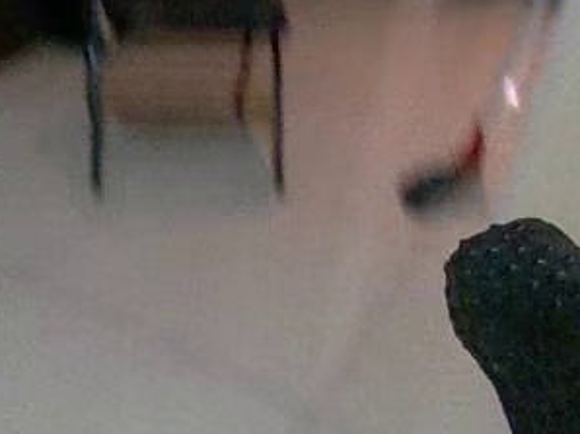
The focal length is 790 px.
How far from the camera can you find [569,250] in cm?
9.2

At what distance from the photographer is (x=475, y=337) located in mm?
104

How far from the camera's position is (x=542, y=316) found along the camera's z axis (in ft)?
0.294

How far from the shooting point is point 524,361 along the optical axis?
3.64 inches

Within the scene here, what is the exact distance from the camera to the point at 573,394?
0.278ft
